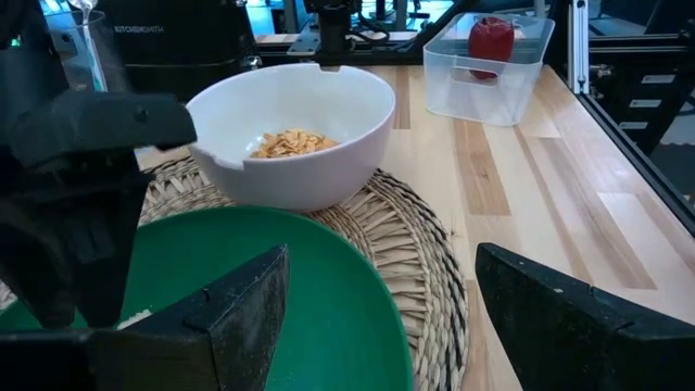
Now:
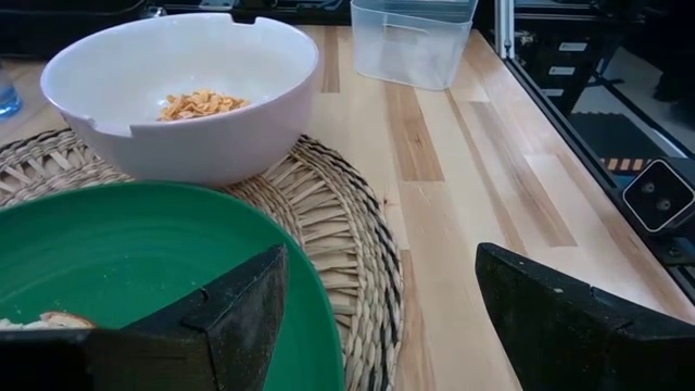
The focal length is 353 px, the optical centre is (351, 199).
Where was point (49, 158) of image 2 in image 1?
[169, 182]
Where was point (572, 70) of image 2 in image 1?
[658, 102]
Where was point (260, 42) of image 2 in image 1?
[344, 89]
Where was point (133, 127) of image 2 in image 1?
[244, 163]
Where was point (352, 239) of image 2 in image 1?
[420, 266]
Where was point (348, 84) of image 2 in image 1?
[418, 120]
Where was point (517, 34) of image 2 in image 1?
[593, 68]
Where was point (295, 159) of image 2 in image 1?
[369, 190]
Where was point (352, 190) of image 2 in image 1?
[421, 221]
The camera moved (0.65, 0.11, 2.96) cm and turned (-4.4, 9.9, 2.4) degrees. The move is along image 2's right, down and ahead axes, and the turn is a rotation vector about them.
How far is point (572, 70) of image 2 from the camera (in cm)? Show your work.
In image 1: (658, 102)
Lens distortion: small
Corrected for the turn = (658, 102) rotated by (4.4, -9.9, -2.4) degrees = (565, 75)
Parallax in x = 565 - 572 = -7 px, too small to triangulate
Estimated depth ≈ 62.0 cm
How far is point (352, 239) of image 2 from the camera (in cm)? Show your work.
In image 1: (420, 266)
Lens distortion: small
Corrected for the turn = (420, 266) rotated by (4.4, -9.9, -2.4) degrees = (360, 236)
Parallax in x = 360 - 352 = 8 px, too small to triangulate
Estimated depth ≈ 25.9 cm
